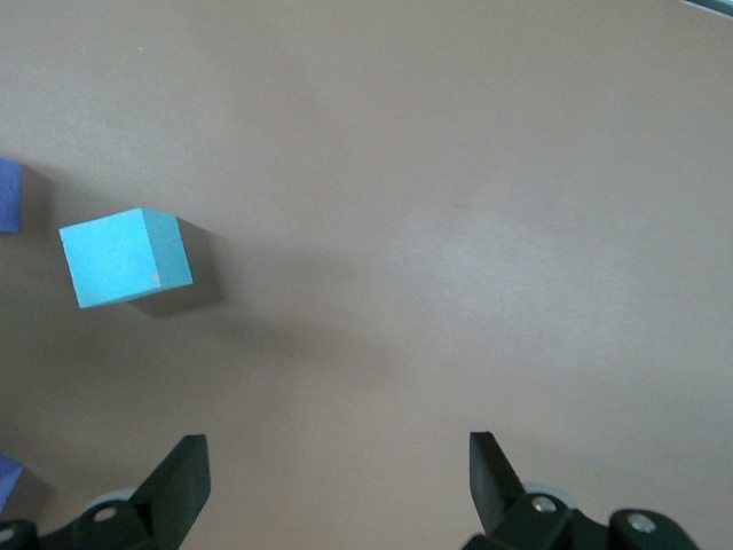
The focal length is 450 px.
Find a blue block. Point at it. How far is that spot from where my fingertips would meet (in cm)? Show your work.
Where the fingertips would meet: pixel (339, 438), depth ~ 16.4 cm
Blue block: pixel (126, 257), depth ~ 31.2 cm
Forward = object depth - fingertip depth = 31.2 - 16.4 = 14.8 cm
Right of the fingertips ~ -16.1 cm
Down from the fingertips ~ -7.4 cm
Straight-line distance = sqrt(forward**2 + right**2 + down**2) = sqrt(14.8**2 + (-16.1)**2 + (-7.4)**2) = 23.1 cm
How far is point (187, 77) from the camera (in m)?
0.365
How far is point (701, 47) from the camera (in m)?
0.369
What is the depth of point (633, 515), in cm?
9.6
